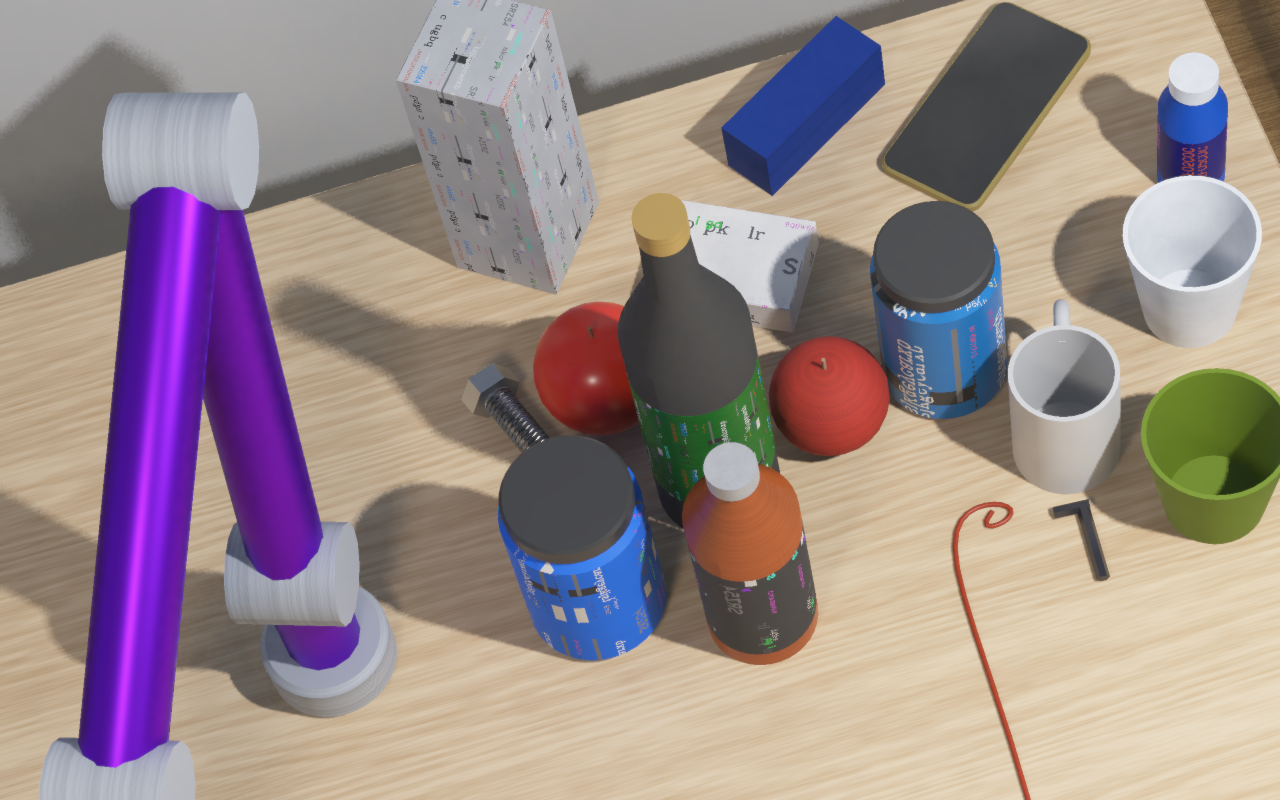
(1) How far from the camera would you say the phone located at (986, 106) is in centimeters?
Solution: 214
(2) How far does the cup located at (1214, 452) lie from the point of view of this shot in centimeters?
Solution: 200
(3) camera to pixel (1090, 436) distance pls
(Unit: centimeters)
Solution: 195
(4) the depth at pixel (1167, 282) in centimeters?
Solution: 207
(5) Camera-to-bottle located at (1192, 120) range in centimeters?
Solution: 202
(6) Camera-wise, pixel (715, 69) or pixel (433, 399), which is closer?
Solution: pixel (433, 399)
